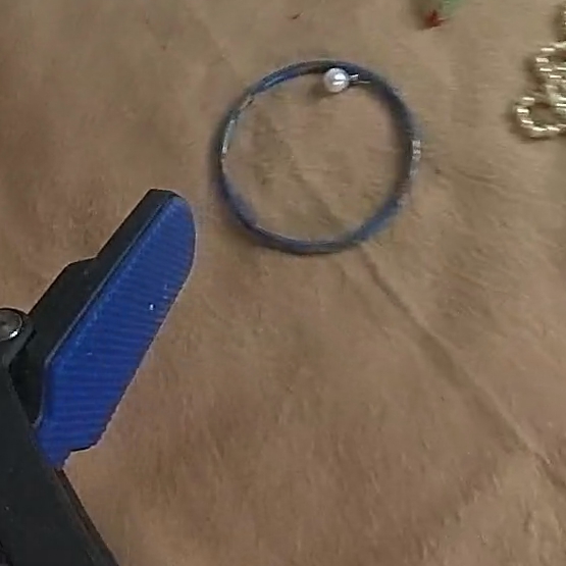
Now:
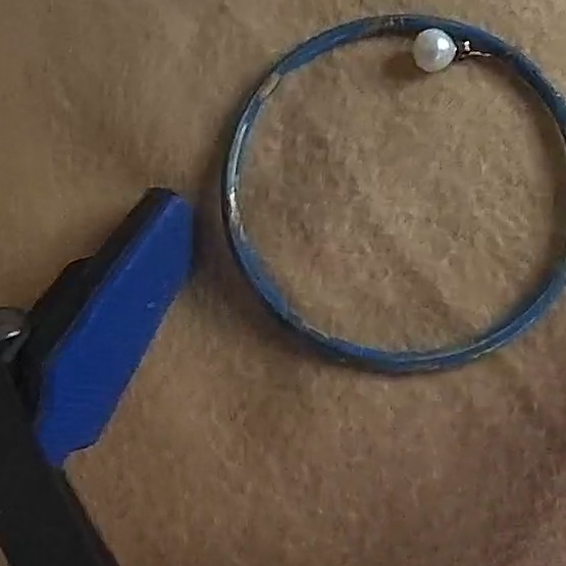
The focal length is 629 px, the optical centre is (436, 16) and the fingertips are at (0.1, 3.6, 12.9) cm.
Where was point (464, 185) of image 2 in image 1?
[349, 154]
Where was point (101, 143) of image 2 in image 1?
[153, 137]
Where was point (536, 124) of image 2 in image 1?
[392, 120]
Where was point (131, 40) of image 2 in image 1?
[167, 78]
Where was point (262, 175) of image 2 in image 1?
[240, 149]
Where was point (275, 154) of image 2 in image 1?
[248, 138]
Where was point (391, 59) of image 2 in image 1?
[313, 85]
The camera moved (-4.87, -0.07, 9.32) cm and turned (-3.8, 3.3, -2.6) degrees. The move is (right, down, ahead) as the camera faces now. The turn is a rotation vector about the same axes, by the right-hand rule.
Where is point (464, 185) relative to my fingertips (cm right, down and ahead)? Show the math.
Same point in image 1: (349, 154)
Lens distortion: small
With the camera's turn undone = (349, 154) rotated by (3.8, -3.3, 2.6) degrees = (308, 107)
Shift in x = 308 - 464 = -156 px
Pixels from centre = 308 - 436 = -128 px
Depth = (focal length * move right - pixels from centre * move ahead) / shift = (629 * (-4.87) - (-128) * 9.32) / (-156) = (-3063.23 - (-1192.96)) / (-156) = -1870.27 / (-156) = 12.0 cm
Right of the camera = (x - centre x) * depth / focal length = (464 - 436) * 12.0 / 629 = 0.5 cm
Down from the camera = (y - centre y) * depth / focal length = (185 - 16) * 12.0 / 629 = 3.2 cm
Offset = (right, down, depth) - fingertips = (0.5, 3.2, 12.0) - (0.1, 3.6, 12.9) = (0.4, -0.4, -0.9) cm
Between the fingers? yes
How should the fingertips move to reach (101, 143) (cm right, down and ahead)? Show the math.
Same point in image 1: (153, 137)
Lens distortion: large, but it mostly cancels out here
With the camera's turn undone = (153, 137) rotated by (3.8, -3.3, 2.6) degrees = (107, 83)
Shift in y = 83 - 143 = -60 px
Pixels from centre = 83 - 16 = 67 px
Depth = (focal length * move down - pixels from centre * move ahead) / shift = (629 * (-0.07) - 67 * 9.32) / (-60) = (-44.03 - 624.44) / (-60) = -668.47 / (-60) = 11.1 cm
Right of the camera ≈ -6.7 cm
Down from the camera ≈ 2.5 cm
Offset = (right, down, depth) - fingertips = (-6.7, 2.5, 11.1) - (0.1, 3.6, 12.9) = (-6.8, -1.1, -1.8) cm
Between the fingers? no
